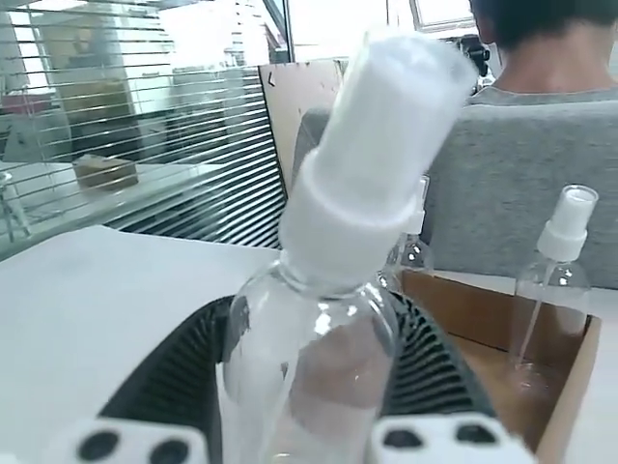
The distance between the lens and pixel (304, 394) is 10.3 cm.
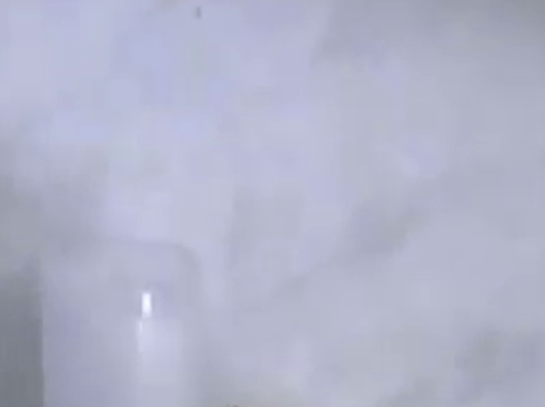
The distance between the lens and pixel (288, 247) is 12.7 cm.
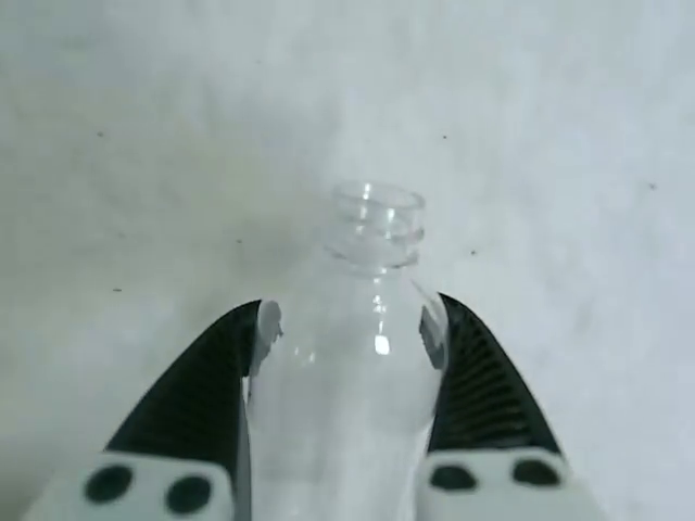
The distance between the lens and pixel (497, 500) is 7.3 cm.
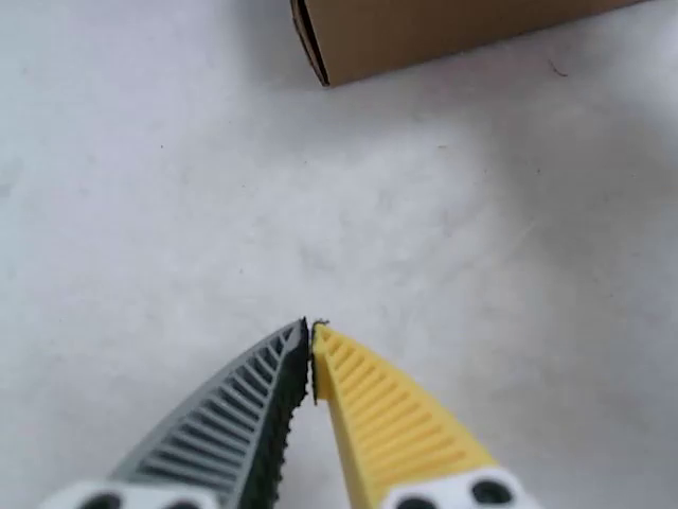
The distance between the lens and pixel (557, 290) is 15.8 cm.
